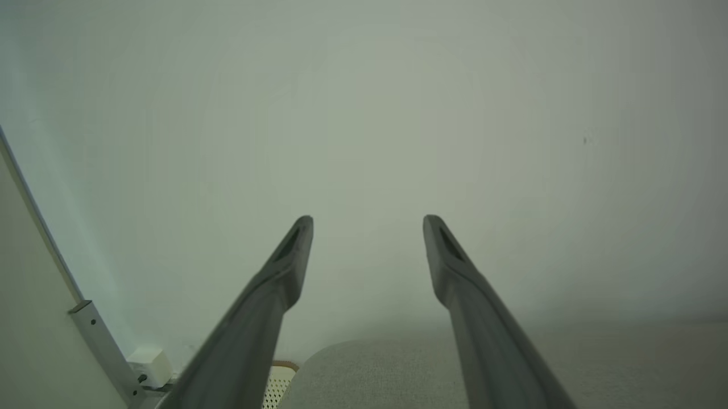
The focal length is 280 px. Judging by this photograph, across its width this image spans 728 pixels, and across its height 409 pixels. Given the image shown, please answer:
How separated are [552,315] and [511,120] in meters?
0.324

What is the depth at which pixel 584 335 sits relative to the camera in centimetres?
44.0

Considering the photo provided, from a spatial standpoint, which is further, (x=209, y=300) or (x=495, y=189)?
(x=209, y=300)

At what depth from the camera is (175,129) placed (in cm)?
48.0

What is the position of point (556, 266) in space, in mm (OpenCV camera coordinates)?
(304, 111, 423)

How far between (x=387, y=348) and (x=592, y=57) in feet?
1.570

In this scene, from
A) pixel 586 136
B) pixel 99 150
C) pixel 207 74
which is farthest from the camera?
pixel 99 150

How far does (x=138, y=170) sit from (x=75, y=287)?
11.25 inches

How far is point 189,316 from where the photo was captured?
0.584 meters

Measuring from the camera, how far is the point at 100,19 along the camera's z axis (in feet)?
1.469

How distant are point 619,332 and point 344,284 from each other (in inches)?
18.09

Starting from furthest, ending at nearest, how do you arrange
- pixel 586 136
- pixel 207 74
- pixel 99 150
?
pixel 99 150
pixel 207 74
pixel 586 136

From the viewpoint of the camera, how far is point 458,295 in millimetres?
72

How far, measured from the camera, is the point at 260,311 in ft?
0.230

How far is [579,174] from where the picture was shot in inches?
15.21

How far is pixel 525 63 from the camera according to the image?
366mm

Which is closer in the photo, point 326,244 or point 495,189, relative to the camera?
point 495,189

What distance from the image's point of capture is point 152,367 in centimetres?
61.5

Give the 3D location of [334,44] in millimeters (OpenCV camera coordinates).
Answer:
(-38, -219, 399)

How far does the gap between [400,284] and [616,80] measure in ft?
1.402

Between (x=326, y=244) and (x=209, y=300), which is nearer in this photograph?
(x=326, y=244)

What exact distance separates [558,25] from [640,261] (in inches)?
14.41

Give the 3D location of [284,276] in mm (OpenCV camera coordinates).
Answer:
(-22, 24, 81)
